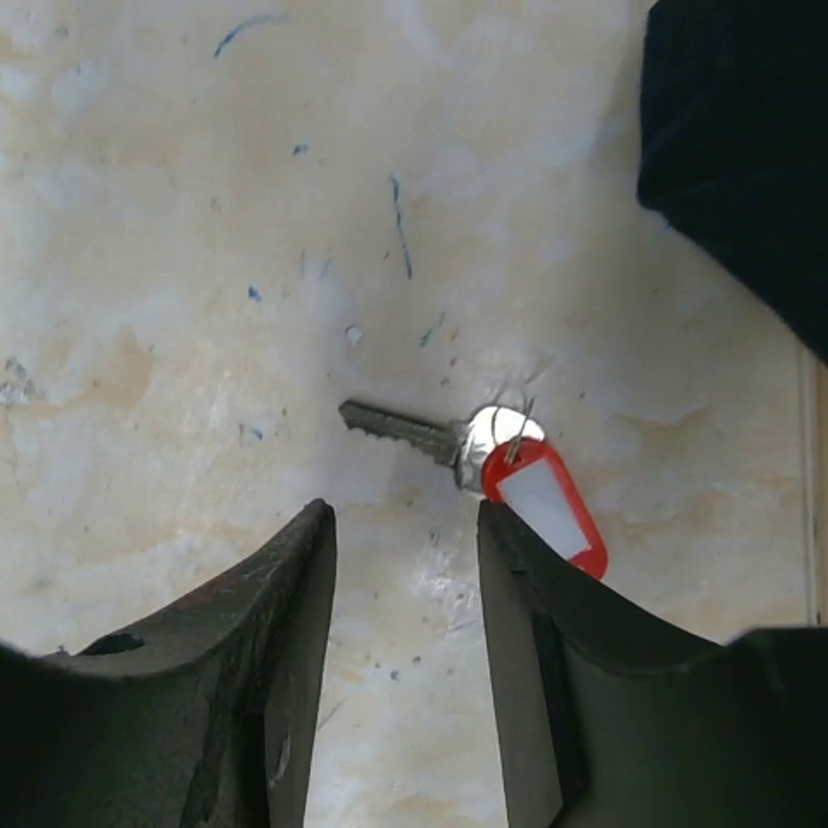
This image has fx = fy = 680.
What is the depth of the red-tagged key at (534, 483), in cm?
19.1
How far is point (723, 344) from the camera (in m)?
0.18
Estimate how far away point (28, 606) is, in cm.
17.4
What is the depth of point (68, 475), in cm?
16.8
